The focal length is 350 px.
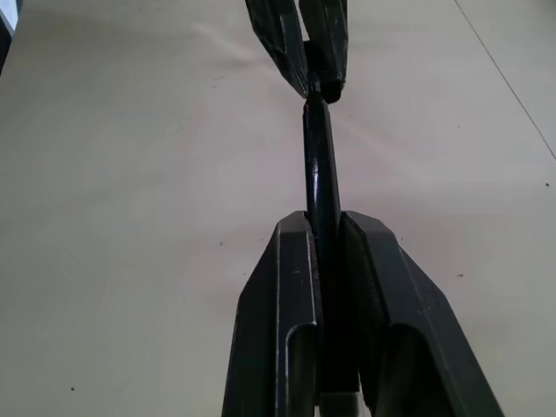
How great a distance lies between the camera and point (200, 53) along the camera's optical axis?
10.36 inches

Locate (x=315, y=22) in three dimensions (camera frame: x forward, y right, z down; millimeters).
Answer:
(116, 13, -63)

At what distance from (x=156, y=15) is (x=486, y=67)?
30.1cm

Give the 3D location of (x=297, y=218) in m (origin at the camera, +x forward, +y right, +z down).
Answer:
(0.089, 0.005, 0.002)

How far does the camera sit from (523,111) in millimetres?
304

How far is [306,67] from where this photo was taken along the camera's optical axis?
116mm

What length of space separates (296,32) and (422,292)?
0.292 ft

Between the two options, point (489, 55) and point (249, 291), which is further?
point (489, 55)

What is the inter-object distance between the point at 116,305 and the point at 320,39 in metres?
0.148

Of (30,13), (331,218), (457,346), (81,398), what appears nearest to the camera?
(457,346)

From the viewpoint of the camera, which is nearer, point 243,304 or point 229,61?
point 243,304

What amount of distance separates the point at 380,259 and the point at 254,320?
2.7 centimetres

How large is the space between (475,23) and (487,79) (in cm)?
8.6

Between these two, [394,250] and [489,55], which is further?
[489,55]

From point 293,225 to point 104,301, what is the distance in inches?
5.04

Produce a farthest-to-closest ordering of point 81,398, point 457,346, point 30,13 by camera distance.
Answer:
point 30,13
point 81,398
point 457,346

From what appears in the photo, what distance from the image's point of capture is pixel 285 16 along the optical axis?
11.0cm

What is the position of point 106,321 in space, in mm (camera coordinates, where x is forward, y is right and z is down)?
(162, -81, 54)

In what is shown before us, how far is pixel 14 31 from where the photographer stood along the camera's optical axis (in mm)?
249

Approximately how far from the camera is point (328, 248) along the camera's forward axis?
0.087m

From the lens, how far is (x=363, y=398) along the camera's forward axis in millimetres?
69

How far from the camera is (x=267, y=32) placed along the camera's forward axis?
114mm

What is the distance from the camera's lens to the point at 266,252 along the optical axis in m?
0.075
